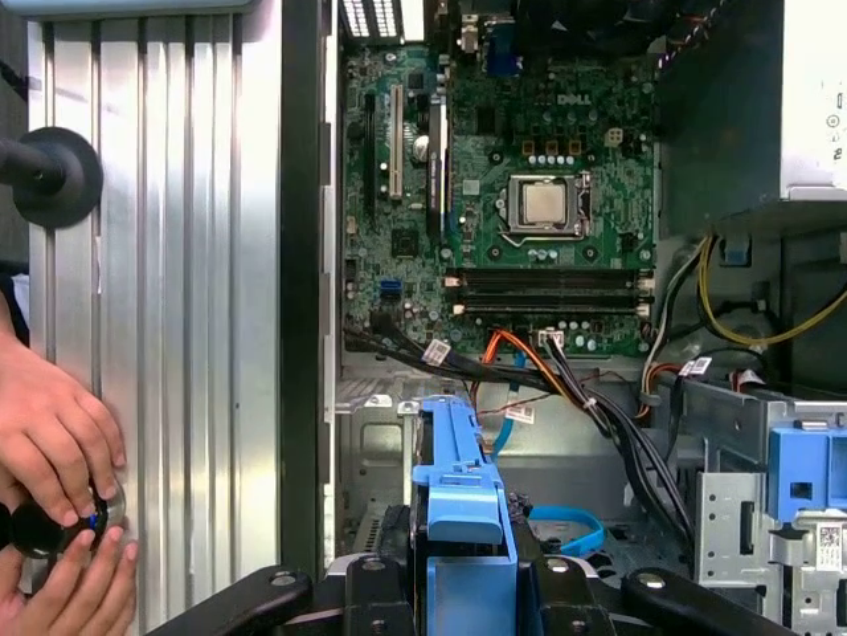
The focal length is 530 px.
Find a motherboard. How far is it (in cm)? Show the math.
Position in the image: (500, 172)
Edge pixels: (343, 197), (653, 203)
Apparent size = √((653 - 343)² + (203 - 197)²) = 310 px
Physical size ≈ 24.4 cm
Depth = focal length · physical size / apparent size = 530 · 24.4 / 310 = 41.7 cm
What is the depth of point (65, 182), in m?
0.428
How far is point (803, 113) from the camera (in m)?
0.268
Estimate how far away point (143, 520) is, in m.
0.446
